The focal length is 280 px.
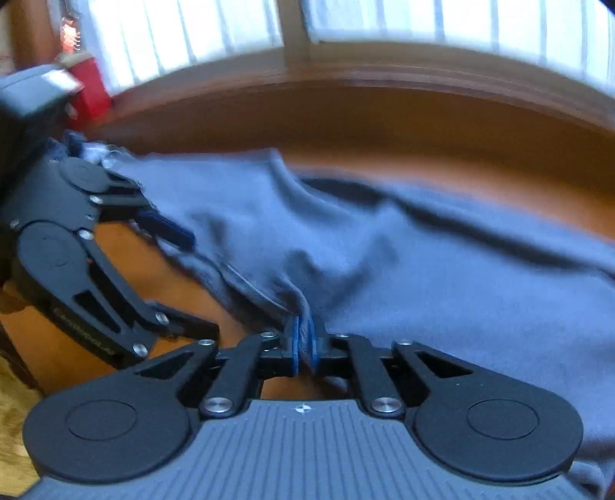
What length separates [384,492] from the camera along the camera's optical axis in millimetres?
36

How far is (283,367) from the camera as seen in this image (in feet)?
0.29

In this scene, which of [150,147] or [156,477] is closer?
[156,477]

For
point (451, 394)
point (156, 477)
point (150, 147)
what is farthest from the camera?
point (150, 147)

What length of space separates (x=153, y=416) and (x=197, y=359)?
0.080 ft

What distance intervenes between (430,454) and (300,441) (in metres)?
0.03

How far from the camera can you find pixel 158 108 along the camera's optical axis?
15.84 inches

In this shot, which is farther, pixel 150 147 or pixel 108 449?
pixel 150 147

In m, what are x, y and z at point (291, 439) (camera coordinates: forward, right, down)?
(0.048, -0.003, 0.035)

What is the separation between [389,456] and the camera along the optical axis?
4.4 centimetres

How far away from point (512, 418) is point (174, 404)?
0.250 feet

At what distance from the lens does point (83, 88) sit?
0.43 m

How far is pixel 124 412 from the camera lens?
0.160ft

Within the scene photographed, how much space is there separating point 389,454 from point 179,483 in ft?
0.13

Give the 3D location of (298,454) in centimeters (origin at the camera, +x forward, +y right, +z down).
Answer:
(4.5, -0.1, 3.7)

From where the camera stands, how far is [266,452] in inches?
1.78

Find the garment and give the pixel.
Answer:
[423,269]

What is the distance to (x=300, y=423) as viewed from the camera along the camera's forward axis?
0.170 ft
